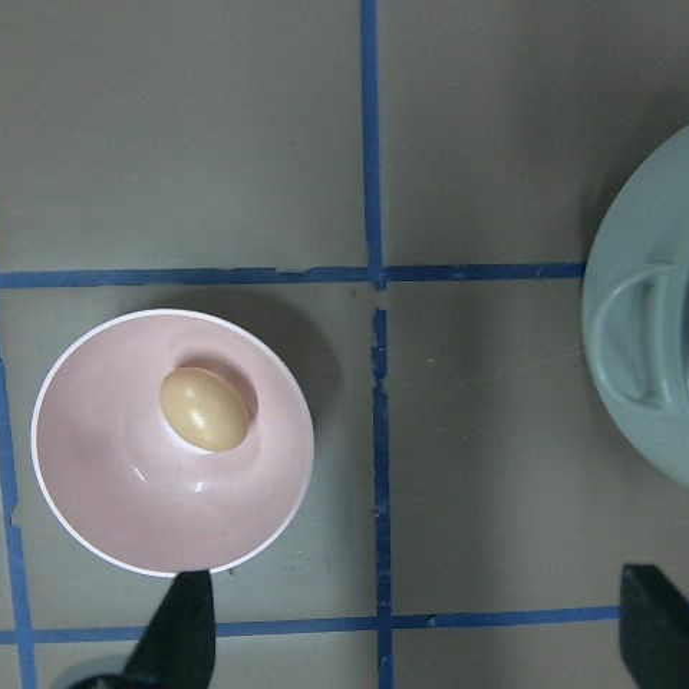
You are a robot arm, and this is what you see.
How far is the fingertip position from the egg at [204, 409] (millimeters)?

247 mm

